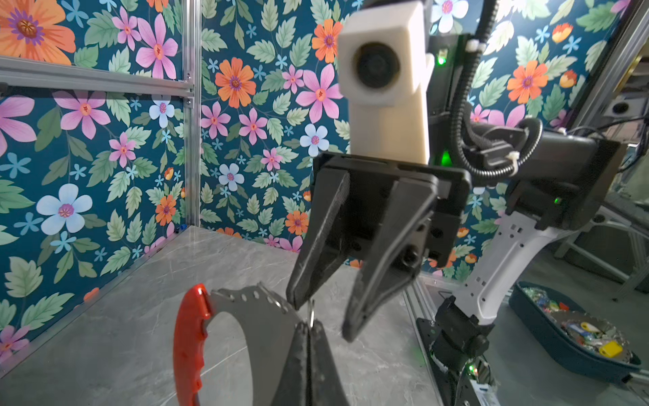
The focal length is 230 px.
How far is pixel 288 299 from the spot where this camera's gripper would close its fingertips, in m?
0.03

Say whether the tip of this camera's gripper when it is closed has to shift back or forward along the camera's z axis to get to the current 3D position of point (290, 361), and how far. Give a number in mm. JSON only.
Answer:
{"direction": "back", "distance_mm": 21}

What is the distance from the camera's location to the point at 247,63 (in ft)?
2.06

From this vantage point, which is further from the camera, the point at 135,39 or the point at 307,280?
the point at 135,39

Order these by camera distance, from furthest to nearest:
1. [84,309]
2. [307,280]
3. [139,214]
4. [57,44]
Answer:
[139,214], [84,309], [57,44], [307,280]

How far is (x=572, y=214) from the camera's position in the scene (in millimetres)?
321

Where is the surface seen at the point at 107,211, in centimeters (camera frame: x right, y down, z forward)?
(-44.2, 1.2, 49.5)

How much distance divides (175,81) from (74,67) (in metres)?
0.24

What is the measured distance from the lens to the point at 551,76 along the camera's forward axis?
1.818 feet

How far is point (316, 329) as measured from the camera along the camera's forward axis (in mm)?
86

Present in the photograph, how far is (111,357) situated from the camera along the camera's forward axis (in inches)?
15.12

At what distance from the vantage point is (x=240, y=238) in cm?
75.2

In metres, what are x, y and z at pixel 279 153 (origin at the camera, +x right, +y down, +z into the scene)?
(-0.101, -0.151, 0.708)

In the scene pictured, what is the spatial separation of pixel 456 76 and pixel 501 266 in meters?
0.36

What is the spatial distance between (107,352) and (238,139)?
1.797 ft

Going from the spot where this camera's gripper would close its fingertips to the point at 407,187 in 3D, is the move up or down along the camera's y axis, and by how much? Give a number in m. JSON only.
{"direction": "up", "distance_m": 0.060}

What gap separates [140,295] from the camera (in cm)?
49.7

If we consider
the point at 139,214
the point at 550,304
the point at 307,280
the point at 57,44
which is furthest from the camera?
the point at 550,304

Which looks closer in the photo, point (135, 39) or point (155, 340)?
point (155, 340)

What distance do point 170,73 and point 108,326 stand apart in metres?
0.56

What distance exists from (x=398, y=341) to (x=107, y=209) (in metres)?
0.71

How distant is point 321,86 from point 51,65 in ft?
1.69

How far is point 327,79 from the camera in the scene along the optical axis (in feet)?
2.02

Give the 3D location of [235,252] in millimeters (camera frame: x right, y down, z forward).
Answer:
(-227, 133, 685)

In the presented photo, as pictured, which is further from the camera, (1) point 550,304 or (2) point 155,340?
(1) point 550,304

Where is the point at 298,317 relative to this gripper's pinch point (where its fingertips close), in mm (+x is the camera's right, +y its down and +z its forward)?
(-5, -1, 15)

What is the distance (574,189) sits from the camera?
31.5cm
